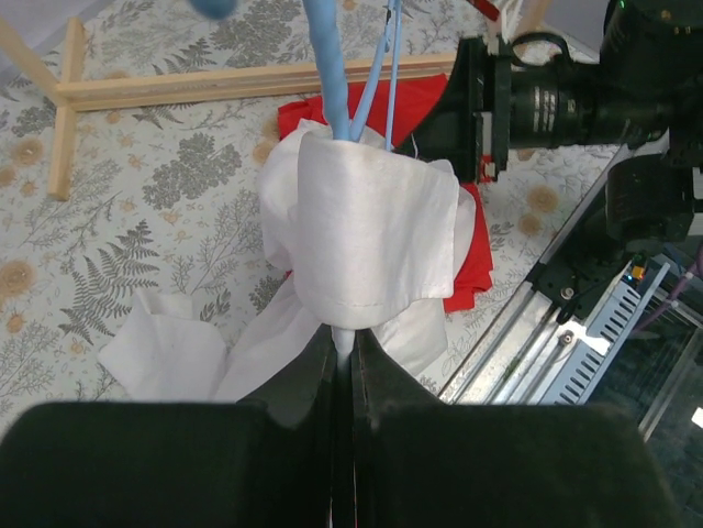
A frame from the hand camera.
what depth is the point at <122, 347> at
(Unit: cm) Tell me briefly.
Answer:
Its depth is about 48.2 cm.
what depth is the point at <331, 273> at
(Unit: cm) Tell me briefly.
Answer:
Its depth is about 10.0 cm.
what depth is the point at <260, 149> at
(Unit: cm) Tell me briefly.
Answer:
Its depth is about 55.8 cm.
